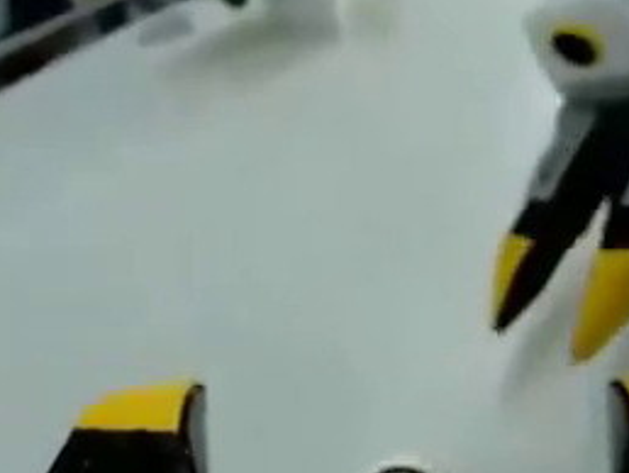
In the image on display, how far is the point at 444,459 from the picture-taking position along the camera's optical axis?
0.744ft

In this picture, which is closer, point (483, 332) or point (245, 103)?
point (483, 332)

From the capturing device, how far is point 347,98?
21.93 inches

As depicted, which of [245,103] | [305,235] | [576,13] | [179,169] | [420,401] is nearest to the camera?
[576,13]

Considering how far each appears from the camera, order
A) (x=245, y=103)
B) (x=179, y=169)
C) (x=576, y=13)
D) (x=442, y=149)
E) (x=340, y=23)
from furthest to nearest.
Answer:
(x=340, y=23), (x=245, y=103), (x=179, y=169), (x=442, y=149), (x=576, y=13)

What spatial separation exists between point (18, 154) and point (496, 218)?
0.610 metres

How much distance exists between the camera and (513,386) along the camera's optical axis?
24.8cm

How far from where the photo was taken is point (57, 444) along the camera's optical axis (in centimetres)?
26.8

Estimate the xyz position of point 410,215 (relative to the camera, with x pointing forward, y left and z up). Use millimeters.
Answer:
(376, -70, 15)

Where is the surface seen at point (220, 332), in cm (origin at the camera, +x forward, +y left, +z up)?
(32.2, 6.0, -6.2)

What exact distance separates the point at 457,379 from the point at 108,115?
0.587 metres

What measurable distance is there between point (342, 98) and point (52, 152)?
1.239 ft

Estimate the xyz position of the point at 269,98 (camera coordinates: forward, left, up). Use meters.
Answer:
(0.601, 0.056, 0.161)

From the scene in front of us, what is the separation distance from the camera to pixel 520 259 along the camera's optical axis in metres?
0.234

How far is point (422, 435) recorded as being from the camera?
240mm

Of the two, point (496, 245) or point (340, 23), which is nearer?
point (496, 245)

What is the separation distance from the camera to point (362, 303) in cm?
31.9

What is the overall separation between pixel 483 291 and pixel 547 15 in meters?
0.167

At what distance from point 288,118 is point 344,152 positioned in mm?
111

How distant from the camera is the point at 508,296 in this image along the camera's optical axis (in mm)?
234

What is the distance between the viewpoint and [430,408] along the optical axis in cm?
25.1

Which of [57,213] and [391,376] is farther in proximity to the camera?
[57,213]

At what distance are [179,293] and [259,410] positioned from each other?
120mm
